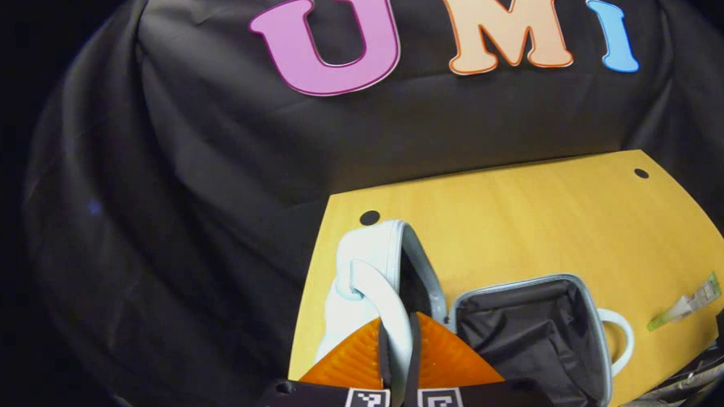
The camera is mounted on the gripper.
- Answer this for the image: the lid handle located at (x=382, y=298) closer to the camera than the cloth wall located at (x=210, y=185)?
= Yes.
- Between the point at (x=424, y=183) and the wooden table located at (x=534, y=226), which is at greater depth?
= point at (x=424, y=183)
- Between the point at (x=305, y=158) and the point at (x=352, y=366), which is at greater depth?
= point at (x=305, y=158)
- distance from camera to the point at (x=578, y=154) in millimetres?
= 504
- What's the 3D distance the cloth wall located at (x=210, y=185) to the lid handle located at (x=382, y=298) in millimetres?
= 690
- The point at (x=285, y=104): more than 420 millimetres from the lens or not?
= Yes.
